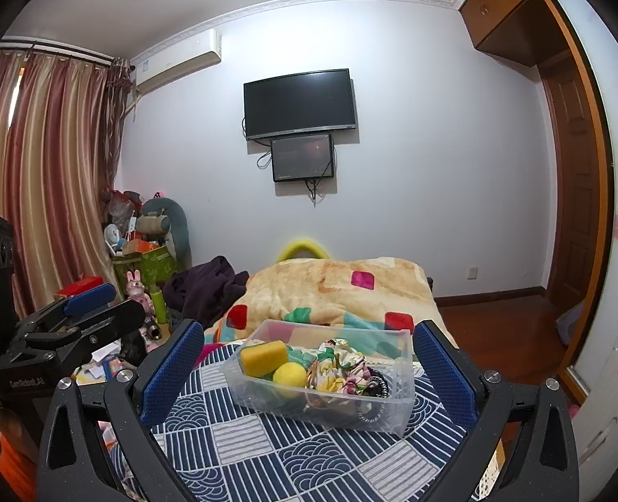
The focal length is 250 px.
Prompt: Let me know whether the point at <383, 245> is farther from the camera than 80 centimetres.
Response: yes

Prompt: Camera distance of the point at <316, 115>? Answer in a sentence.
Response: From where the picture was taken, the point at <316, 115> is about 143 centimetres away.

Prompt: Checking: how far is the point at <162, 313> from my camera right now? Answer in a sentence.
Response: The point at <162, 313> appears at a camera distance of 103 centimetres.

